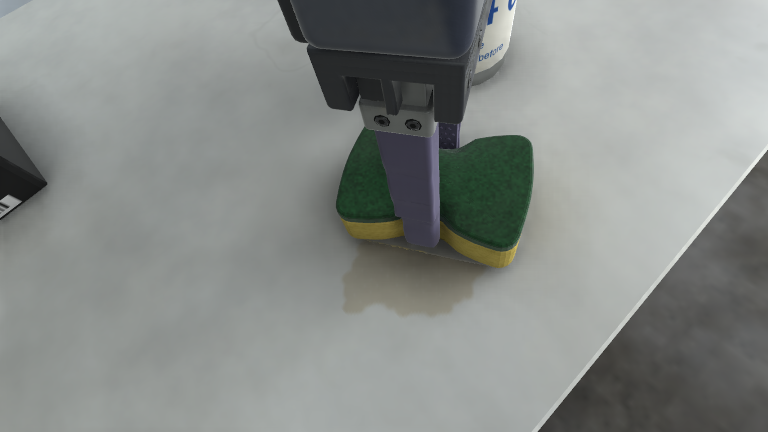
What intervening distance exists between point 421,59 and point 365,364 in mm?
150

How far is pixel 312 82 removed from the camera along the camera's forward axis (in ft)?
0.93

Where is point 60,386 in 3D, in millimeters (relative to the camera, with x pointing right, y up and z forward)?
(-175, -92, 203)

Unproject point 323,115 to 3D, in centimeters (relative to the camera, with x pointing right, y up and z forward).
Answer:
(-4.3, 7.1, 26.6)

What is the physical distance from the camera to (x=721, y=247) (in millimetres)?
993

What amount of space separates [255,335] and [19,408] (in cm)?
13.2

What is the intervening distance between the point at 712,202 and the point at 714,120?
0.06 m

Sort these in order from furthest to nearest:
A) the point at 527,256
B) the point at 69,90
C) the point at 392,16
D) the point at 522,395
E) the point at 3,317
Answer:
the point at 69,90
the point at 3,317
the point at 527,256
the point at 522,395
the point at 392,16

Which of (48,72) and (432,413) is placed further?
(48,72)

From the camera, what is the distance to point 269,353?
0.640 feet

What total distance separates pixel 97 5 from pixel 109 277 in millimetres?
315

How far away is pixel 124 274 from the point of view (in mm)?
229

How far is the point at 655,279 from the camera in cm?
18.5

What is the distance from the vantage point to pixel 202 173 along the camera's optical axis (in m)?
0.26

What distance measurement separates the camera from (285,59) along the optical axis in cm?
30.0

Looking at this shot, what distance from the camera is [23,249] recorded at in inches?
9.81

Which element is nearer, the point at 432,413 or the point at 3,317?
the point at 432,413

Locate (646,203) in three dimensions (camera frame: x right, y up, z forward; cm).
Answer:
(14.2, 0.7, 20.3)

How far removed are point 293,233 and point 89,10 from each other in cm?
35.8

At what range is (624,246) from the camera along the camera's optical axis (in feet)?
0.64

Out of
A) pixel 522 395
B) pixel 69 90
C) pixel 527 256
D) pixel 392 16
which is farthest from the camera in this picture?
pixel 69 90

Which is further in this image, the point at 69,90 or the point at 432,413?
the point at 69,90

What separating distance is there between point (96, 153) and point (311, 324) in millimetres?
221
